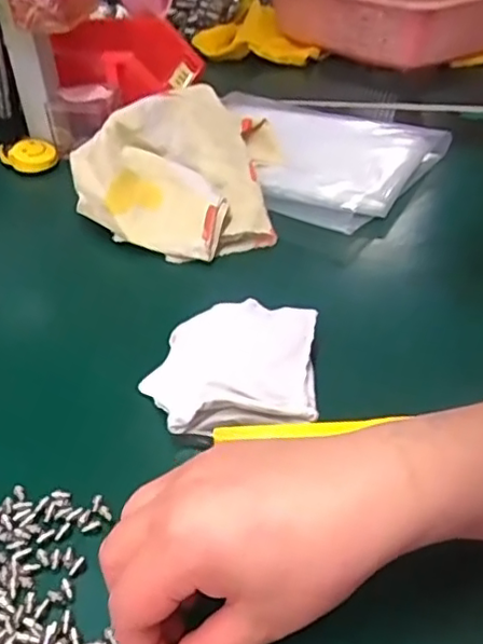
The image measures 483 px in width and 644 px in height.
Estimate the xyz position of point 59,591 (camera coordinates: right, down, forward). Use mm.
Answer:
(-84, 124, 293)

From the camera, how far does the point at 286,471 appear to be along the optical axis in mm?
239

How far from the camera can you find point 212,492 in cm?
23.6

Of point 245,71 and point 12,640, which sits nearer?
point 12,640

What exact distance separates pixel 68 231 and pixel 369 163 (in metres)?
0.26

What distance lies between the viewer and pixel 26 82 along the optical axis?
0.62 metres

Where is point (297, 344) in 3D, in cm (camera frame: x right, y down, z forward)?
(3.3, 1.4, 39.5)

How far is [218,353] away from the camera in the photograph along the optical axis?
0.39 m

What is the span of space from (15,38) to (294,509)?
1.696 feet

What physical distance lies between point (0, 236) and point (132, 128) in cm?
16.3

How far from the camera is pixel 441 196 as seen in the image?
569 millimetres

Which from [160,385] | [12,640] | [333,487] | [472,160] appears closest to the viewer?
[333,487]

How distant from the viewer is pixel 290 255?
0.52 m

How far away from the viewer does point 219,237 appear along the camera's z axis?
1.656 ft

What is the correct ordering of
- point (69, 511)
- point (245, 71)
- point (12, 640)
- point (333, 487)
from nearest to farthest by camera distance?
1. point (333, 487)
2. point (12, 640)
3. point (69, 511)
4. point (245, 71)

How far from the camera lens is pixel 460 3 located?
753 millimetres

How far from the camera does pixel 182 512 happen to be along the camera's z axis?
234 millimetres

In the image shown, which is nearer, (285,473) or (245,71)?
(285,473)

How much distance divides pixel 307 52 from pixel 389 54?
9.9 cm

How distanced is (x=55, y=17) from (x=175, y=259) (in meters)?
0.23

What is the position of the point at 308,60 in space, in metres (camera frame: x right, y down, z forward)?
(0.083, -0.322, 0.850)

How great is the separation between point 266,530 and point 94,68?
0.55 m
